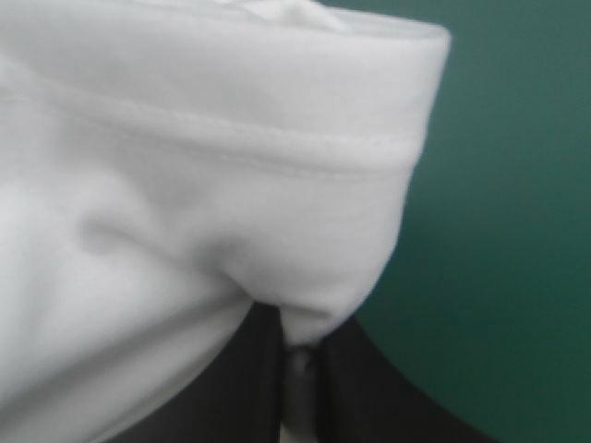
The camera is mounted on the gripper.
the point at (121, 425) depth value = 122 mm
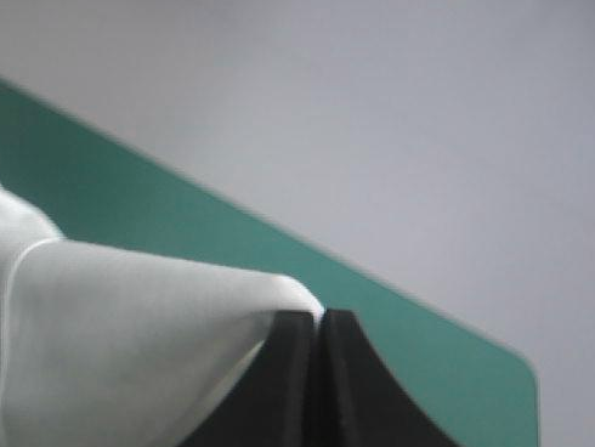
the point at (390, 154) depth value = 2075 mm
